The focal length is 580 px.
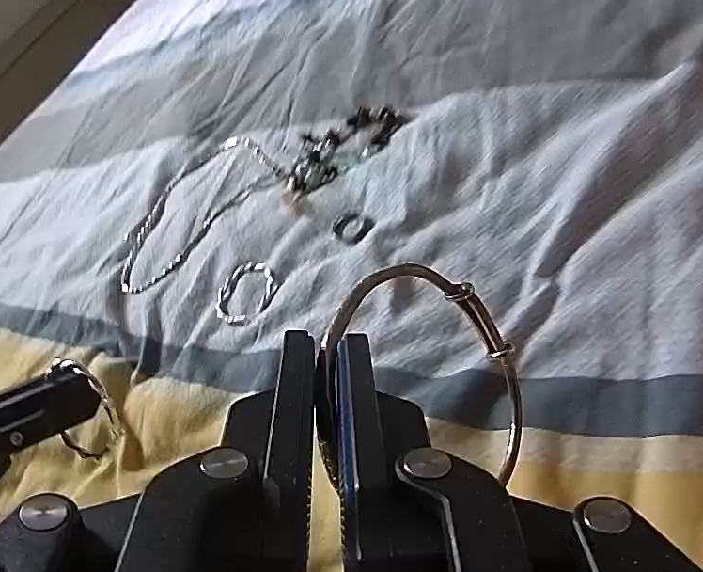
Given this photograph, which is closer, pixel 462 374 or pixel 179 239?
pixel 462 374

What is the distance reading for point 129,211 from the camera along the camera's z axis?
0.450 m

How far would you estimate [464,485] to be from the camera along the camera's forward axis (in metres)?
0.079

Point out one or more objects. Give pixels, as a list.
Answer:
- thin wire bangle (462, 302)

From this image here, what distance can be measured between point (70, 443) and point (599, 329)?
29.3 cm

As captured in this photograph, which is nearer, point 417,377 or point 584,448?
point 584,448

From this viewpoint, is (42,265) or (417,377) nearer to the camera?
(417,377)

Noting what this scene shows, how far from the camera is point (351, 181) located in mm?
343

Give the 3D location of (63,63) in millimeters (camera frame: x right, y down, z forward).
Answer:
(-846, -629, 1453)

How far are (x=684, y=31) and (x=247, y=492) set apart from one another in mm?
337

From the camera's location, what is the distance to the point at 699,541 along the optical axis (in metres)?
0.150

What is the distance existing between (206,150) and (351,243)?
20.2 cm

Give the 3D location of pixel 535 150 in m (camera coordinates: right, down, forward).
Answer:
(0.097, -0.068, 0.287)

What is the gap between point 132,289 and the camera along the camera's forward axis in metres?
0.383

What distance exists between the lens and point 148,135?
20.85 inches

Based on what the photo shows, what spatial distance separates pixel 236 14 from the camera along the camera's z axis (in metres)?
0.646

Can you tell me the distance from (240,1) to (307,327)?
563 mm

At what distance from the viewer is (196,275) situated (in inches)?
14.20
